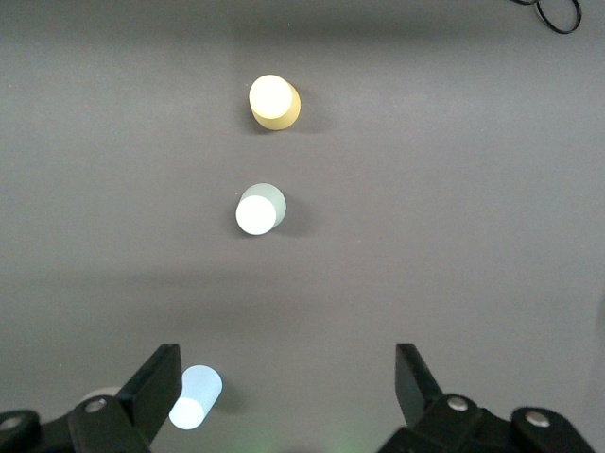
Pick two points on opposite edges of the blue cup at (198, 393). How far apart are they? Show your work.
True size ≈ 10.4 cm
Edges: (186, 429), (207, 367)
Size in the image = sqrt((207 - 186)^2 + (429 - 367)^2) = 65 px
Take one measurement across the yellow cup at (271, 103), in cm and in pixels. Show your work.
True size ≈ 6.7 cm
Edges: (256, 119), (292, 84)
Size in the image = sqrt((292 - 256)^2 + (119 - 84)^2) = 50 px
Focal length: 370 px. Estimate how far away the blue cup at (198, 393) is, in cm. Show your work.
Distance = focal length * true size / size in the image = 370 * 10.4 / 65 = 59.2 cm
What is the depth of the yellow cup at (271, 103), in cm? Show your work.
Distance = focal length * true size / size in the image = 370 * 6.7 / 50 = 49.6 cm
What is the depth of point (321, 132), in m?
0.573
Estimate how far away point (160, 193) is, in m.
0.595
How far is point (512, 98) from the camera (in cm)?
55.8
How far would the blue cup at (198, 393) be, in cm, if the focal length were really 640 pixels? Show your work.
Distance = focal length * true size / size in the image = 640 * 10.4 / 65 = 102.4 cm
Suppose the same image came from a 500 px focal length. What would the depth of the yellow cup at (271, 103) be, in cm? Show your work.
Distance = focal length * true size / size in the image = 500 * 6.7 / 50 = 67.0 cm
